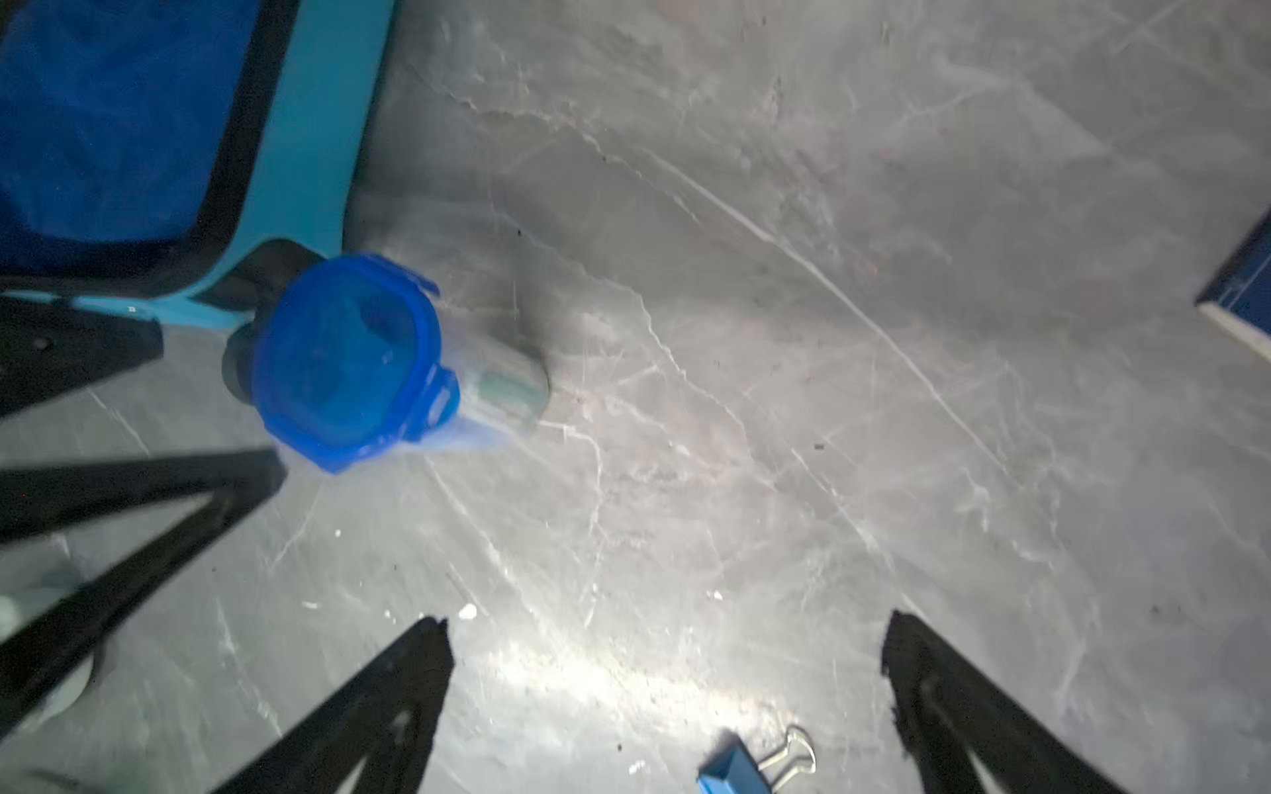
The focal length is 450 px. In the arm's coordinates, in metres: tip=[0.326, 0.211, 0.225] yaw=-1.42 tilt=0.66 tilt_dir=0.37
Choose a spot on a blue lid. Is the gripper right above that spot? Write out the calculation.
Blue lid: pixel (351, 382)
Going straight down, the gripper lands at: (712, 520)
Gap right in the picture ≈ -0.146 m
Gap up in the picture ≈ 0.068 m
Picture right, in the arm's axes = (cos(yaw), sin(yaw)) = (cos(-1.42), sin(-1.42)) = (0.150, -0.989)
Picture up, in the arm's axes = (-sin(yaw), cos(yaw)) = (0.989, 0.150)
Move = gap right × picture right + gap up × picture up = -0.146 × (0.150, -0.989) + 0.068 × (0.989, 0.150) = (0.045, 0.155) m
New position = tip + move = (0.326, 0.211) + (0.045, 0.155) = (0.371, 0.366) m
Length of the move = √(0.045² + 0.155²) = 0.161 m
Lined up (within 0.02 m)? 0.161 ≥ 0.02, so no
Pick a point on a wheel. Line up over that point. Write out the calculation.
Wheel: pixel (235, 362)
Going straight down, the gripper lands at: (712, 520)
Gap right in the picture ≈ -0.319 m
Gap up in the picture ≈ 0.100 m
Picture right, in the arm's axes = (cos(yaw), sin(yaw)) = (cos(-1.42), sin(-1.42)) = (0.150, -0.989)
Picture up, in the arm's axes = (-sin(yaw), cos(yaw)) = (0.989, 0.150)
Move = gap right × picture right + gap up × picture up = -0.319 × (0.150, -0.989) + 0.100 × (0.989, 0.150) = (0.051, 0.330) m
New position = tip + move = (0.326, 0.211) + (0.051, 0.330) = (0.377, 0.541) m
Length of the move = √(0.051² + 0.330²) = 0.334 m
Lined up before the move (within 0.02 m)? 0.334 ≥ 0.02, so no
